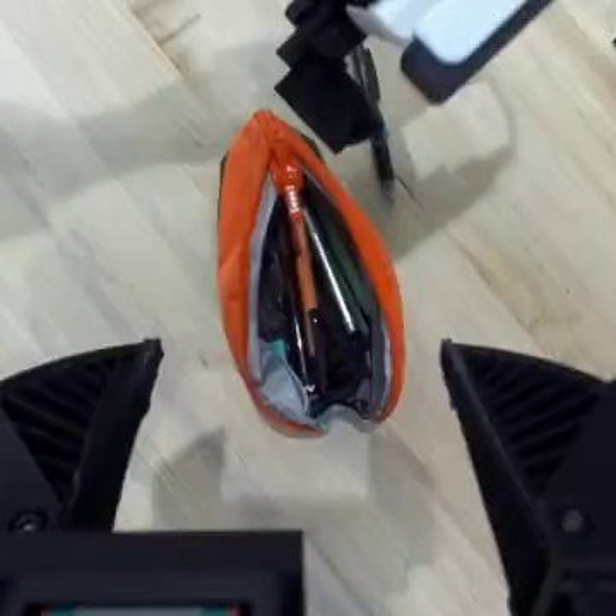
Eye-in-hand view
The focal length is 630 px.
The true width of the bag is 113 millimetres.
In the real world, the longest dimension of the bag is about 202 millimetres.
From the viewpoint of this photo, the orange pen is 409 millimetres away.
